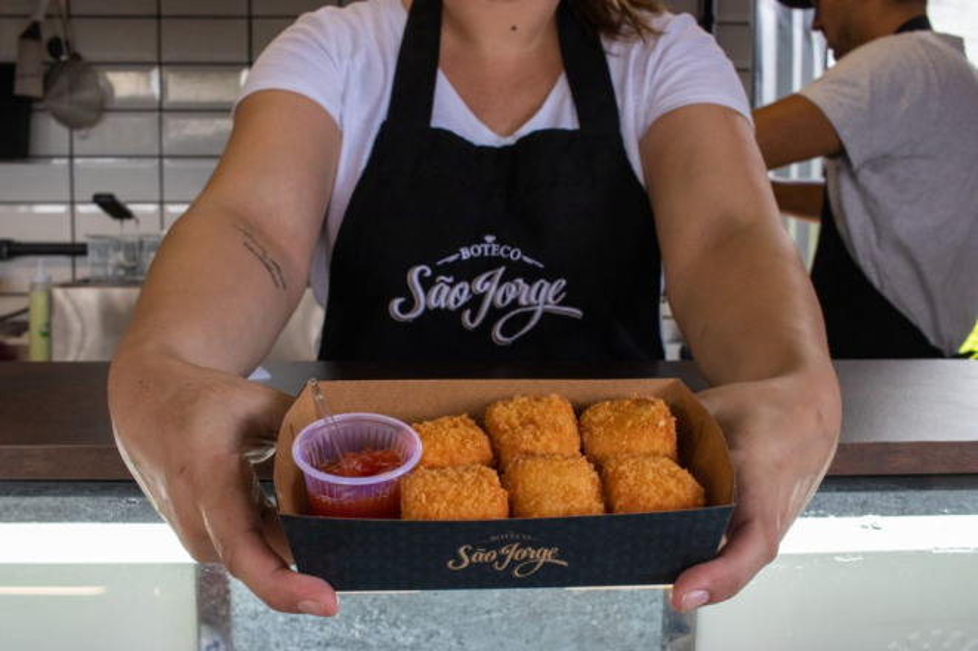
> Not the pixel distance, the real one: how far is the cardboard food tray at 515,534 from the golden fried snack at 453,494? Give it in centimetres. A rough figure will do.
About 6 centimetres, straight-line.
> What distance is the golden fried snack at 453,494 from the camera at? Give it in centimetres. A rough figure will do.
Looks like 60 centimetres.
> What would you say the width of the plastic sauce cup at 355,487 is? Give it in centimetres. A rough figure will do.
I'd estimate 6 centimetres.
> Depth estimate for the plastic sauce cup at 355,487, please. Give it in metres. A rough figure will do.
Depth: 0.59 metres.
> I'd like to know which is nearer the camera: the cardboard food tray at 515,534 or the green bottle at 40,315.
The cardboard food tray, by the look of it.
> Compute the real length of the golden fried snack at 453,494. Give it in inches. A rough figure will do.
Probably 2 inches.
